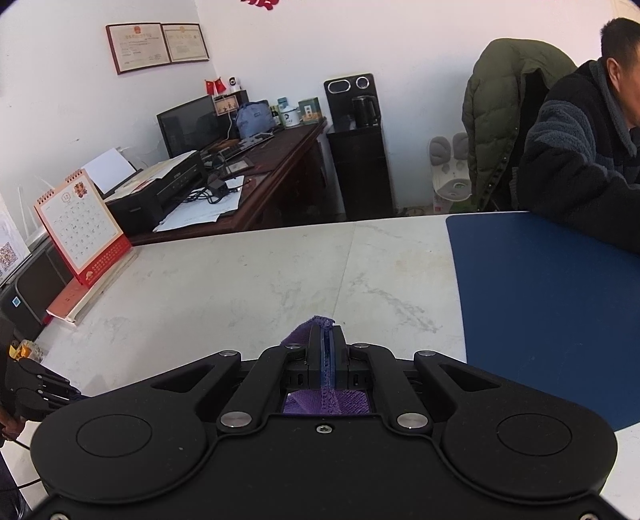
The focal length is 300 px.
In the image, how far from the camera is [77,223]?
1.681 ft

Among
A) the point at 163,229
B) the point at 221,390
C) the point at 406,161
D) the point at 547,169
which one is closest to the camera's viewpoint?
the point at 221,390

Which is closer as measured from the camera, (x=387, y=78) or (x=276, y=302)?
(x=276, y=302)

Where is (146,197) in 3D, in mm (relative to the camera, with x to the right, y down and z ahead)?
(-537, -197, 774)

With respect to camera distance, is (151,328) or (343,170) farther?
(343,170)

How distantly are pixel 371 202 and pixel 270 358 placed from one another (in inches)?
68.58

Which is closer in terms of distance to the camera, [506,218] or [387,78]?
[506,218]

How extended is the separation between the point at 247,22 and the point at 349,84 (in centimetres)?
81.0

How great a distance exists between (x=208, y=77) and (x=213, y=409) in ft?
6.924

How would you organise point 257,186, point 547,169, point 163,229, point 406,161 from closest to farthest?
point 547,169 → point 163,229 → point 257,186 → point 406,161

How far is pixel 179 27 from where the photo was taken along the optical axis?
48.66 inches

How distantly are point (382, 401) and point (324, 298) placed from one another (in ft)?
1.071

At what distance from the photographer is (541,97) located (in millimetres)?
678

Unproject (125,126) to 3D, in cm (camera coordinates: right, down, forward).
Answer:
(-91.2, -62.7, 104.7)

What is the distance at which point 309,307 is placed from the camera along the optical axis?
0.384 m

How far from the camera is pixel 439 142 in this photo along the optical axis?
1.628 m

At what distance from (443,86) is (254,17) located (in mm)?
1252

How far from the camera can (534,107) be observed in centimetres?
70.9

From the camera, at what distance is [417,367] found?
0.280 feet

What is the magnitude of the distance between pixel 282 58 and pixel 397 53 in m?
0.703

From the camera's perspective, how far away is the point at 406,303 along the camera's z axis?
348 millimetres

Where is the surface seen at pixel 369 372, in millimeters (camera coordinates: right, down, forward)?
(14, 34, 89)

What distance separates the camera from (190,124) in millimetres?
1325
